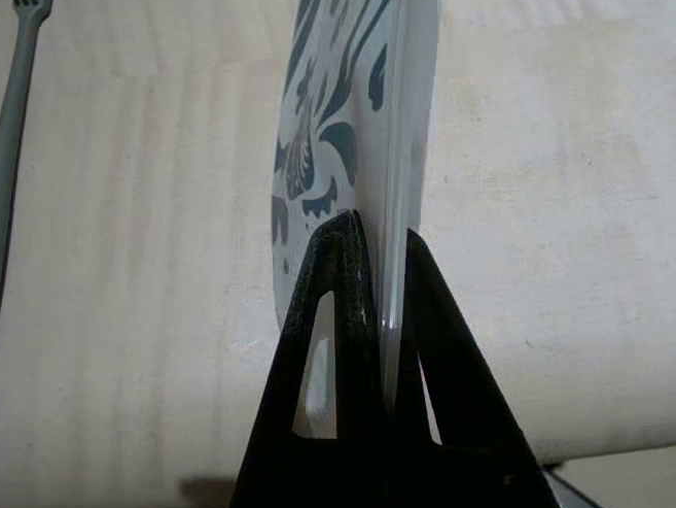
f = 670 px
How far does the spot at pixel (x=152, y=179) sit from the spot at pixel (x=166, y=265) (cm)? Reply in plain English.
The direct distance between the spot at pixel (x=166, y=265) and the spot at pixel (x=152, y=179) works out to 2.7 cm.

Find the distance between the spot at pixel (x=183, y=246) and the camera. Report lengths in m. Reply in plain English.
The spot at pixel (x=183, y=246) sits 0.196 m from the camera.

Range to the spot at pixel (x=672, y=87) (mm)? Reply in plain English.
The z-distance from the camera to the spot at pixel (x=672, y=87) is 215 mm.

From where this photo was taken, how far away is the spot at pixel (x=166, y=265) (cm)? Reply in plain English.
Looking through the camera, the spot at pixel (x=166, y=265) is about 19.4 cm away.

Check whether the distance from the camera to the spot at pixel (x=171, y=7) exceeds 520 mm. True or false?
false

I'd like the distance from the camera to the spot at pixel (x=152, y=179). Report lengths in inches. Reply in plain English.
Measured from the camera, the spot at pixel (x=152, y=179) is 7.9 in away.

